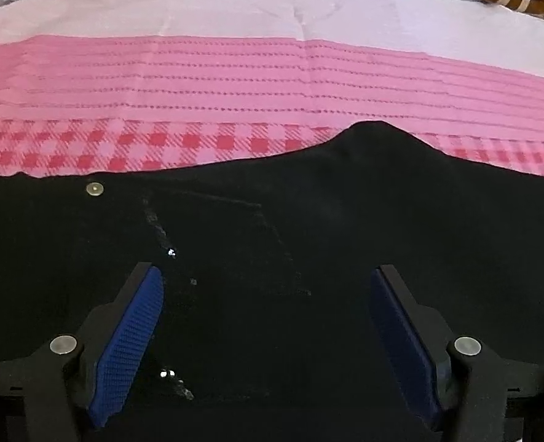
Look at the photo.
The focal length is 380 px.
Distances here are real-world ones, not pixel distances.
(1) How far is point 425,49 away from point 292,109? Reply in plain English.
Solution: Somewhere around 21.2 centimeters.
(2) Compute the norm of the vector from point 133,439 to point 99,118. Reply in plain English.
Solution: roughly 24.1 centimeters
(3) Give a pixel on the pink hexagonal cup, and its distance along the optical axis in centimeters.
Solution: The camera can't see the pink hexagonal cup from here.
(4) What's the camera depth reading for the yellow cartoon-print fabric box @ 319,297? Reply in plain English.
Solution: I don't see a yellow cartoon-print fabric box.
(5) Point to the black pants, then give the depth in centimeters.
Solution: 323,245, 21.8 centimeters
